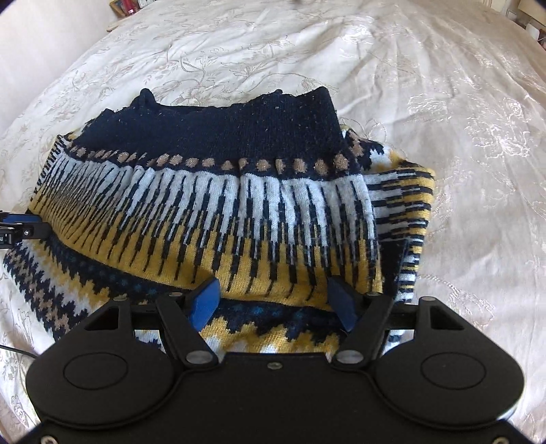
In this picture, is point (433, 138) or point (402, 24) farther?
point (402, 24)

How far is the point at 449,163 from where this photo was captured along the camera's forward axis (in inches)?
6.91

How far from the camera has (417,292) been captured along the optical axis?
141mm

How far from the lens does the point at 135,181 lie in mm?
185

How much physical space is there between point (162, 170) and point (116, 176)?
53 millimetres

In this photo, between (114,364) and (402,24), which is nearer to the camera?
(114,364)

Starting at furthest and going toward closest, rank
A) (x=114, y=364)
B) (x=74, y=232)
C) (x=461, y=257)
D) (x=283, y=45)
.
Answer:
(x=283, y=45), (x=74, y=232), (x=461, y=257), (x=114, y=364)

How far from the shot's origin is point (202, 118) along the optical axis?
8.69 inches

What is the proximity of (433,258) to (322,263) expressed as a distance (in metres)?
0.080

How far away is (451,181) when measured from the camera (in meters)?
0.169

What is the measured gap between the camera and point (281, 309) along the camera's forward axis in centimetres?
14.2

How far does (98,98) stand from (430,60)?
0.531 meters

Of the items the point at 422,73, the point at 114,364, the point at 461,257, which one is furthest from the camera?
the point at 422,73

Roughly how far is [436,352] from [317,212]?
118 millimetres

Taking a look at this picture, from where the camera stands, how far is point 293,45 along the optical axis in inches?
11.75

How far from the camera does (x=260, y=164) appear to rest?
0.596 ft

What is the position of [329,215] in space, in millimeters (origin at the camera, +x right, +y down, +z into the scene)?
(34, -6, 159)

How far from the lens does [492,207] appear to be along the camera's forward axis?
15.1 cm

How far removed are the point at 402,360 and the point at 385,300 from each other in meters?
0.037

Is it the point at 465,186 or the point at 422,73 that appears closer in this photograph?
the point at 465,186

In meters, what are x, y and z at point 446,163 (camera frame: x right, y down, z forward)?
(0.144, -0.052, 0.176)

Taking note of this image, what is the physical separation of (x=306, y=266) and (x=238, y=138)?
0.388ft

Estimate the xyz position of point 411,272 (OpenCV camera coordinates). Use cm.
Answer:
(8.1, 2.8, 13.6)
